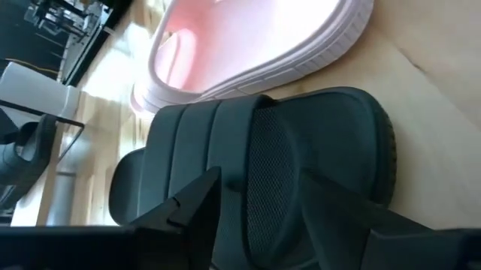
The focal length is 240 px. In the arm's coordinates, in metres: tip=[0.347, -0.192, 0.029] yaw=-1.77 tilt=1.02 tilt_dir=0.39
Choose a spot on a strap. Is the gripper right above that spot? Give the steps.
Strap: at (228, 142)
Spot straight below the gripper: (265, 179)
Gap right in the image ≈ -0.013 m
Gap up in the image ≈ 0.018 m
Image right, in the arm's axes = (cos(yaw), sin(yaw)) = (cos(-1.77), sin(-1.77)) = (-0.198, -0.980)
Image up, in the arm's axes = (-sin(yaw), cos(yaw)) = (0.980, -0.198)
Move = gap right × image right + gap up × image up = -0.013 × (-0.198, -0.980) + 0.018 × (0.980, -0.198) = (0.020, 0.009) m
New position = tip + move = (0.347, -0.192) + (0.020, 0.009) = (0.367, -0.183) m
Distance to move = √(0.020² + 0.009²) = 0.022 m
Lined up (within 0.02 m)? 0.022 ≥ 0.02, so no
